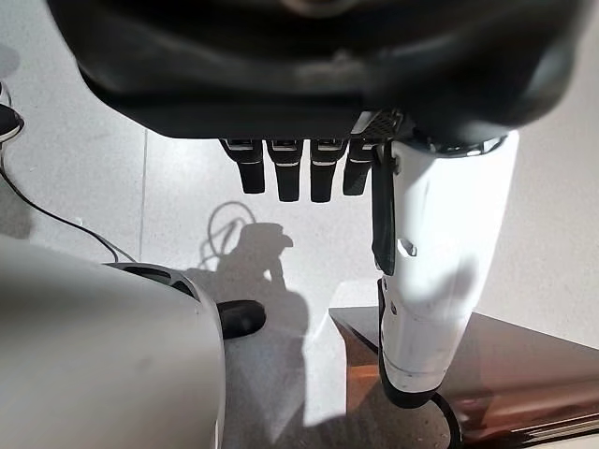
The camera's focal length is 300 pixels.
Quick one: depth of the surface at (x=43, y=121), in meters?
0.633 meters.
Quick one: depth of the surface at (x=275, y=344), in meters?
0.601 meters.
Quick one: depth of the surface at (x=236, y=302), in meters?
0.584 meters.
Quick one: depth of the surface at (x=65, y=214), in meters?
0.597 meters.
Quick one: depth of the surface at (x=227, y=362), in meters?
0.578 meters.
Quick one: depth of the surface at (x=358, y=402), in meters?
0.596 meters.
